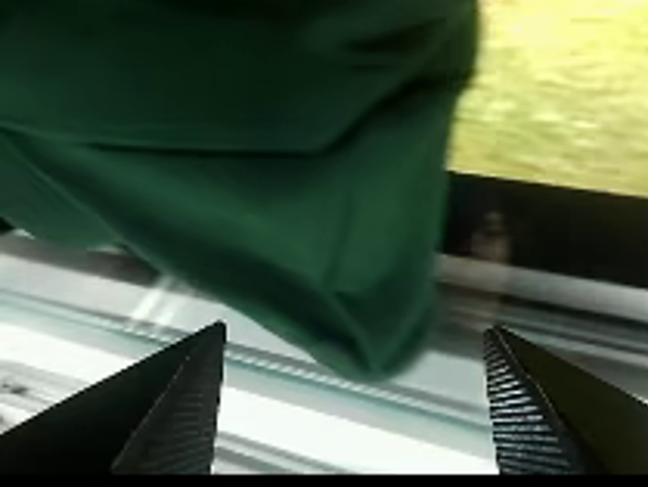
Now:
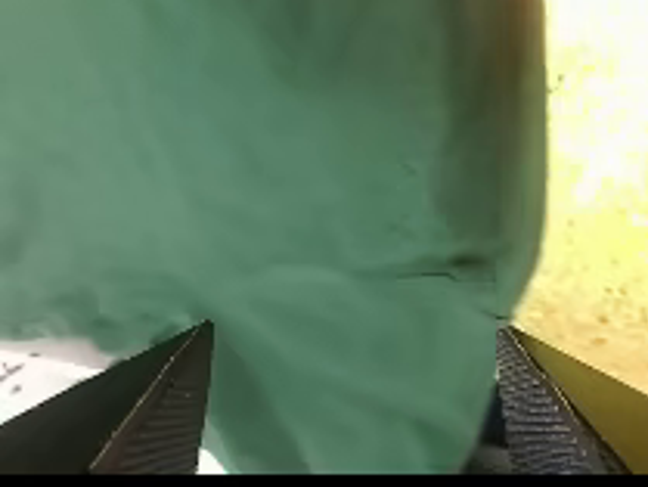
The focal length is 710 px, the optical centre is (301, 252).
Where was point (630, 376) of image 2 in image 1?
[638, 179]
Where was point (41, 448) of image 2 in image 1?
on the gripper
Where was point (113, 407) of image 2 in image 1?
on the gripper
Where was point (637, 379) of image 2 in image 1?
[644, 182]
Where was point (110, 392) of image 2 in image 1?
on the gripper
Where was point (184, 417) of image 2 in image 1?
on the gripper
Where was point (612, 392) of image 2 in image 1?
on the gripper
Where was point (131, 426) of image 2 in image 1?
on the gripper
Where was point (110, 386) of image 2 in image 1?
on the gripper
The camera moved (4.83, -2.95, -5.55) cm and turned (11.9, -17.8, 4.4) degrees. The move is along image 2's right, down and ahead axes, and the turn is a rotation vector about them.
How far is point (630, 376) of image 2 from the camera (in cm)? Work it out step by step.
Match in image 1: (638, 179)
Lens distortion: small
With the camera's turn undone = (638, 179) rotated by (-11.9, 17.8, -4.4) degrees = (962, 287)
Disparity in x = 962 - 630 = 332 px
Pixels from centre = 962 - 301 = 661 px
Depth = (focal length * move right - pixels from centre * move ahead) / disparity = (710 * 4.83 - 661 * (-5.55)) / 332 = (3429.3 - (-3668.55)) / 332 = 7097.85 / 332 = 21.4 cm
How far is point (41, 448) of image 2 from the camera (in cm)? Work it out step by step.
Match in image 1: it moves with the camera, so can't triangulate
Estimated depth ~ 11.0 cm
